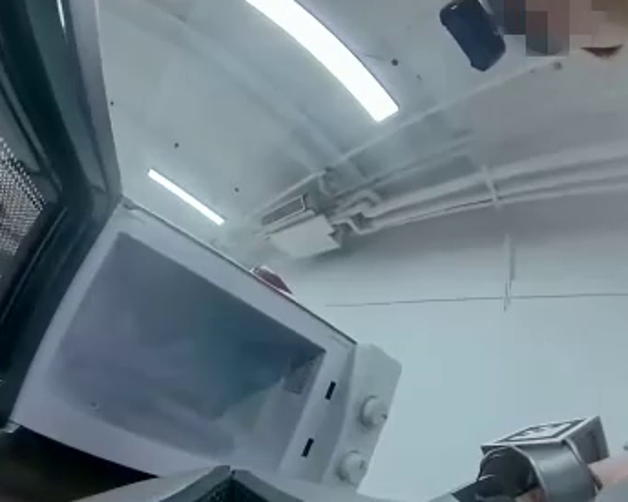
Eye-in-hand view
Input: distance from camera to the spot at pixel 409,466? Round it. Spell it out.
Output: One hundred forty-nine centimetres.
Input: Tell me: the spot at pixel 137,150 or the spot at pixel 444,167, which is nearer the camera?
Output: The spot at pixel 444,167.
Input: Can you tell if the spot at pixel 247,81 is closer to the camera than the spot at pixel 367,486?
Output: No.
